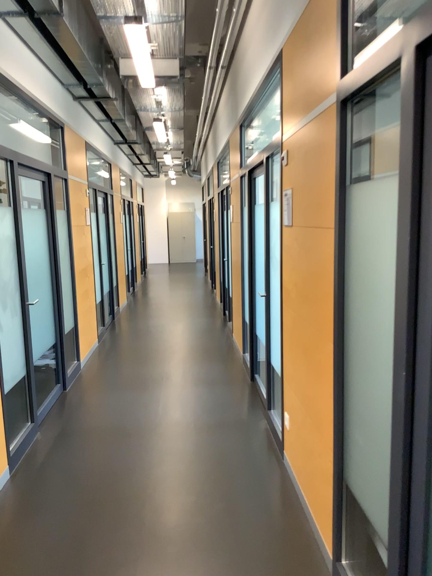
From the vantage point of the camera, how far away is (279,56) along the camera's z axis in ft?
10.3

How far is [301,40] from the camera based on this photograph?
2367 mm

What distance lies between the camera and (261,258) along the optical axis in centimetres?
438

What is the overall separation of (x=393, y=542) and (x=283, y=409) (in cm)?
155

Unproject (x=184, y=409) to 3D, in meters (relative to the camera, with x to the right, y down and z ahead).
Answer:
(-0.26, 1.09, 4.07)

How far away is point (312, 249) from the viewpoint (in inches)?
91.8

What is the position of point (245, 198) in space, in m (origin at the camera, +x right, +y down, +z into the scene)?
(0.29, -0.81, 4.63)

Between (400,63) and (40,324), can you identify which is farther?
(40,324)

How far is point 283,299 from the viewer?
9.62 ft

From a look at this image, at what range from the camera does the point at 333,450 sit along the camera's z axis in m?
2.11

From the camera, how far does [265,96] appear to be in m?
3.80

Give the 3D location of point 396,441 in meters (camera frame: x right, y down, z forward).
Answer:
(0.54, 0.47, 1.41)

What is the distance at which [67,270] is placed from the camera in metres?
4.65

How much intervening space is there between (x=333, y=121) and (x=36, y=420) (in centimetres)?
308

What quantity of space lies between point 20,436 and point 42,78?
2.96m

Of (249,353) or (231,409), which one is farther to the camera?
(249,353)

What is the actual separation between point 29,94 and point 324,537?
3.67 meters

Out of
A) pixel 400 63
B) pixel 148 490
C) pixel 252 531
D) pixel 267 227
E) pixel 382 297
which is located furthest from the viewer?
pixel 267 227

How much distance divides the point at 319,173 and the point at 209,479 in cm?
198

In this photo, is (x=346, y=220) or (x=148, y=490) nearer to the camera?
(x=346, y=220)

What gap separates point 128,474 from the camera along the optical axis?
3049 millimetres

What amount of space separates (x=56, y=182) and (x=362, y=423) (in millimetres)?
3622

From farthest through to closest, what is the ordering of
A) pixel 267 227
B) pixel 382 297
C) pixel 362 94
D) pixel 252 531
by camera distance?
1. pixel 267 227
2. pixel 252 531
3. pixel 362 94
4. pixel 382 297
